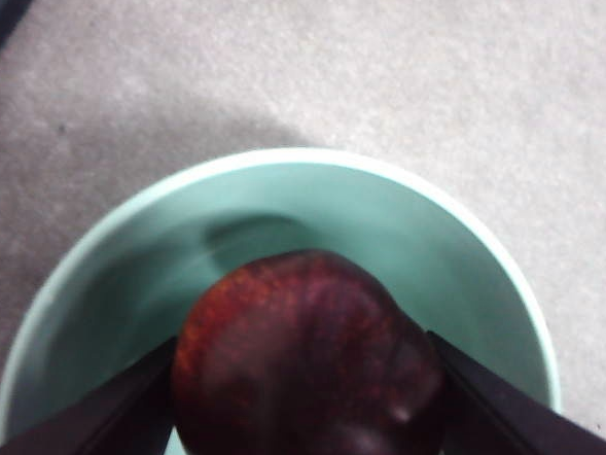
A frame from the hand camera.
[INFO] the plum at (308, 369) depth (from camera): 84 millimeters
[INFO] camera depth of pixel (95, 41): 150 millimeters
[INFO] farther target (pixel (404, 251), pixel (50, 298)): Pixel (404, 251)
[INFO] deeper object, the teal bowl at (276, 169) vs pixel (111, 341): Pixel (111, 341)
